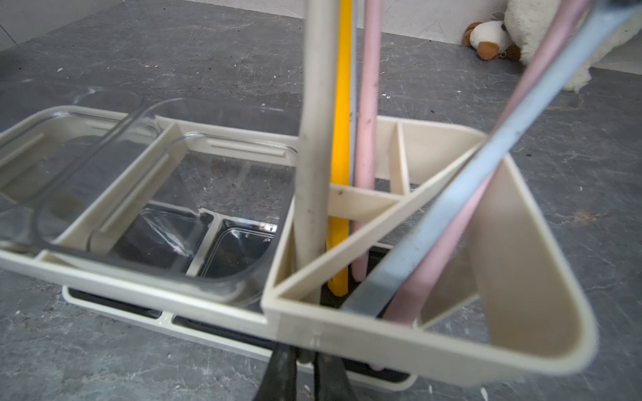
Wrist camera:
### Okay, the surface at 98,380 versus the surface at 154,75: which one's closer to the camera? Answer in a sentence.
The surface at 98,380 is the nearer one.

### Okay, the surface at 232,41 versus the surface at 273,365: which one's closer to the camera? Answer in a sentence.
The surface at 273,365 is the nearer one.

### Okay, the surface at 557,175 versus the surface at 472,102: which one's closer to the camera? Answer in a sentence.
The surface at 557,175 is the nearer one.

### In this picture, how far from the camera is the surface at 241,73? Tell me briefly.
About 33.2 centimetres.

